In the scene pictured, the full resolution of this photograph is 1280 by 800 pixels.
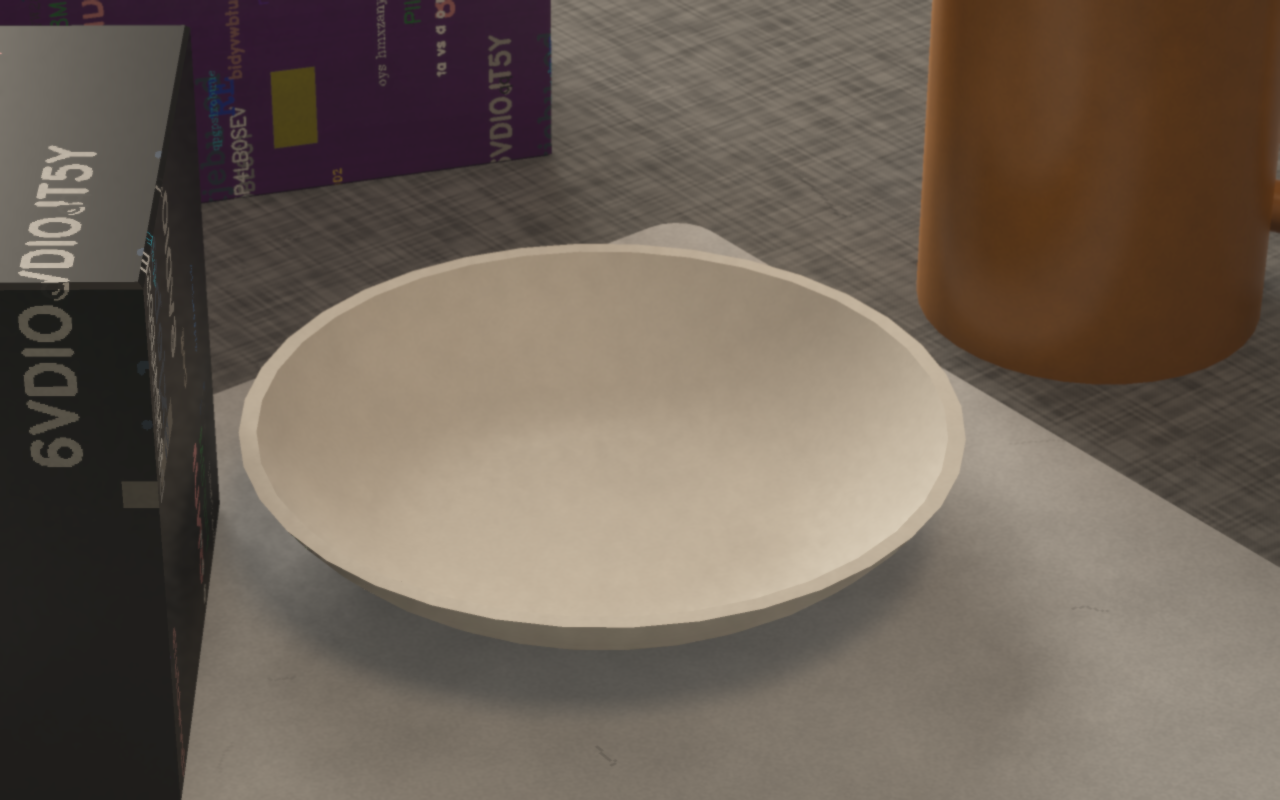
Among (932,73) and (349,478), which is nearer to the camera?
(349,478)

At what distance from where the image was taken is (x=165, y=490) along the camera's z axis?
54.4 cm

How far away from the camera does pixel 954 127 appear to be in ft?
2.19

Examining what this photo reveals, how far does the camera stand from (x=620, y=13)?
811mm

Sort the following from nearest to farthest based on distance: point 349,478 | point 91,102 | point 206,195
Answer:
point 91,102 → point 349,478 → point 206,195

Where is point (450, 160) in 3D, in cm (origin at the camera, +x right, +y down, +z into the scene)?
(-3.9, -4.9, 74.5)

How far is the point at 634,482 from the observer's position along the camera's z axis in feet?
2.09

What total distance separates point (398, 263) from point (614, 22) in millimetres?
118

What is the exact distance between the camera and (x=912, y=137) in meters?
0.76

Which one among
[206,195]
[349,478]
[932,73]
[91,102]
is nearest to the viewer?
[91,102]

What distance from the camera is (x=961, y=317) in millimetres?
683

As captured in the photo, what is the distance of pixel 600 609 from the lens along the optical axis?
1.982 ft

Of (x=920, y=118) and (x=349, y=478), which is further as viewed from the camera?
(x=920, y=118)

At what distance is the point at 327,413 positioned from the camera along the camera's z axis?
2.092ft

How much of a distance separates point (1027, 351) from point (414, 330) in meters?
0.12

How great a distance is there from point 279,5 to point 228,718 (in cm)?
18.4

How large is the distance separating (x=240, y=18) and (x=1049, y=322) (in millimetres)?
172

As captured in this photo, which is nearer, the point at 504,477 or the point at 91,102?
the point at 91,102

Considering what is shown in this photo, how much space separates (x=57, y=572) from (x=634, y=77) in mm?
276

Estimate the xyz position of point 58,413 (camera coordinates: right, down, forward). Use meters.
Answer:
(-0.085, 0.002, 0.526)

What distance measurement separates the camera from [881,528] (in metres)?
0.61

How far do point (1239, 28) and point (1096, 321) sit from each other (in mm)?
62

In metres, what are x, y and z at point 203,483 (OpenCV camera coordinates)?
(-0.073, 0.014, 0.606)
